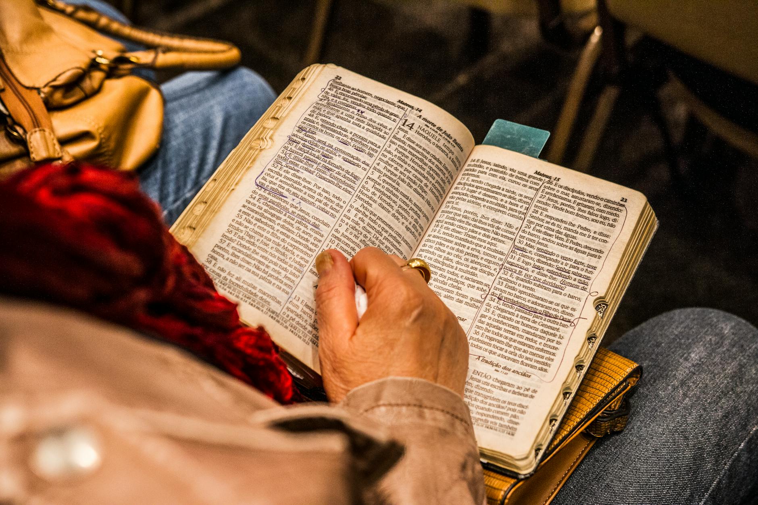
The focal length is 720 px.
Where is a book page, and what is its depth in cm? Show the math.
Location: (524, 280)
Opposite edges: (504, 450), (538, 161)
Apparent span = sqrt((538 - 504)**2 + (450 - 161)**2) = 291 px
Physical span ~ 17.5 cm
Distance from the camera = focal length * physical span / apparent span = 720 * 17.5 / 291 = 43.3 cm
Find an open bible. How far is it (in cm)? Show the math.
Location: (433, 212)
Opposite edges: (228, 159), (607, 322)
Apparent span = sqrt((607 - 228)**2 + (322 - 159)**2) = 413 px
Physical span ~ 25.1 cm
Distance from the camera = focal length * physical span / apparent span = 720 * 25.1 / 413 = 43.8 cm
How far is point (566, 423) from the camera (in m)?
0.409
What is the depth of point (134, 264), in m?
0.280
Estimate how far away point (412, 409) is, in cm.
35.0
